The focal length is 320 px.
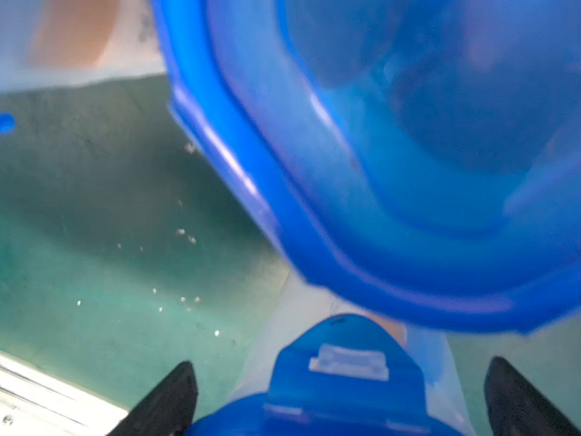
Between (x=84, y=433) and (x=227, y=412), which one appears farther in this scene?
(x=84, y=433)

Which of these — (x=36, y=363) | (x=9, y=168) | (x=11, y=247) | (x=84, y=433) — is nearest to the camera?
(x=9, y=168)

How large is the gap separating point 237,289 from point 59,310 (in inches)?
6.56

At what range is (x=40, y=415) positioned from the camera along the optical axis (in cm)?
37.5

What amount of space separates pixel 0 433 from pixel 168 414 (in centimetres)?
45.5

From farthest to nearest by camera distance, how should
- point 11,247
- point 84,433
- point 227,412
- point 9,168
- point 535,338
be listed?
point 84,433
point 11,247
point 9,168
point 535,338
point 227,412

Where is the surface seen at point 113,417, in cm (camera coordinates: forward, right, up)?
(34.9, -16.8, -18.0)

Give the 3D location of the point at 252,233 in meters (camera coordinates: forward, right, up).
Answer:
(0.229, -0.024, -0.009)

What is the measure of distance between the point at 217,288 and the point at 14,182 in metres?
0.163

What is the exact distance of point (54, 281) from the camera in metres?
0.295

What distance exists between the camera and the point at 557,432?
63 mm

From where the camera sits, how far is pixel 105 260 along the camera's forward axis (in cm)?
27.2

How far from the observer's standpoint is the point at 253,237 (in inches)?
9.06

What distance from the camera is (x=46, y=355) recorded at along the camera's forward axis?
33.6cm

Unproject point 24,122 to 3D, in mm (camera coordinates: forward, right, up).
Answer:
(240, -177, 61)

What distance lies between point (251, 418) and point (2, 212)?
11.48 inches

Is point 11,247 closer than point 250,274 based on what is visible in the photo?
No

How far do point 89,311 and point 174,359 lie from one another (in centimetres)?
8.0

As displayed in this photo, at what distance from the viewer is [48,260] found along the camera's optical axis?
0.287 meters

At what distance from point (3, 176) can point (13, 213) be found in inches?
1.11

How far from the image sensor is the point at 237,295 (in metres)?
0.253

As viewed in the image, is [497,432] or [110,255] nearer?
[497,432]

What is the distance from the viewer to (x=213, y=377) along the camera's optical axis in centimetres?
29.5
